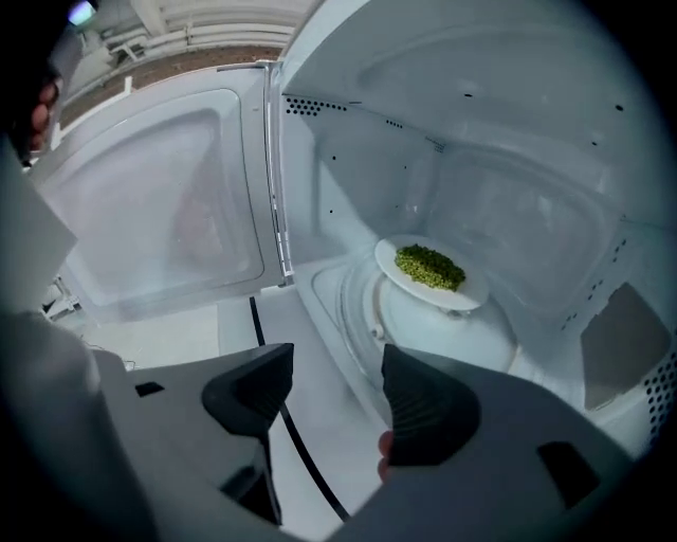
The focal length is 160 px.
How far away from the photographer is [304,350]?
0.150 metres

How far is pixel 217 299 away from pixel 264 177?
0.157m

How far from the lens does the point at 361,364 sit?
0.121 m

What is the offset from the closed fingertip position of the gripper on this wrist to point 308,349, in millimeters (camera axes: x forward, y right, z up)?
(44, -23, -29)

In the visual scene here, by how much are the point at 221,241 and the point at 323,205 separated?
0.117 m

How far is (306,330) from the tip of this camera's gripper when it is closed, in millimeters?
69

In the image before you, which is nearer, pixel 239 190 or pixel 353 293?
pixel 239 190

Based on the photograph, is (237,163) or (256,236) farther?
(256,236)

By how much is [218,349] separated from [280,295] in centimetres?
10.1

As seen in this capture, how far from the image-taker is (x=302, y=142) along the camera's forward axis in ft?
0.386

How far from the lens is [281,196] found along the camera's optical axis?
143 mm

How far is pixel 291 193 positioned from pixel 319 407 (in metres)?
0.196

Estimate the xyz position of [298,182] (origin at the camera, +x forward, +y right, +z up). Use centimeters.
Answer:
(14.0, -3.8, 8.3)

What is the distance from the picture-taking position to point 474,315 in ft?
0.477

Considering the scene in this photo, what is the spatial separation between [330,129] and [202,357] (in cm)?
27.9

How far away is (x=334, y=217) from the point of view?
0.192 metres

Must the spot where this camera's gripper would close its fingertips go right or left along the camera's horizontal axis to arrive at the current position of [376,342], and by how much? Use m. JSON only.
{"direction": "right", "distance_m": 0.041}

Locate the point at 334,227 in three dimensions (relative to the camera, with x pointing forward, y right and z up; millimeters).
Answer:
(198, -4, 53)

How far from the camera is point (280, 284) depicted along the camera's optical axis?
0.202 m

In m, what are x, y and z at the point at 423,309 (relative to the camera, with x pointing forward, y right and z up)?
(0.154, 0.089, -0.042)

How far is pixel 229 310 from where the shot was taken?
18.4cm

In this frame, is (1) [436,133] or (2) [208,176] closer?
(2) [208,176]

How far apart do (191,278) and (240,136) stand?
16.0 centimetres

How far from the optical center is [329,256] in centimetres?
20.9

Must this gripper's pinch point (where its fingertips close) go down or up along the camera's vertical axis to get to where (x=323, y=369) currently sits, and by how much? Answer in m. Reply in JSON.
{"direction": "down", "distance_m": 0.042}
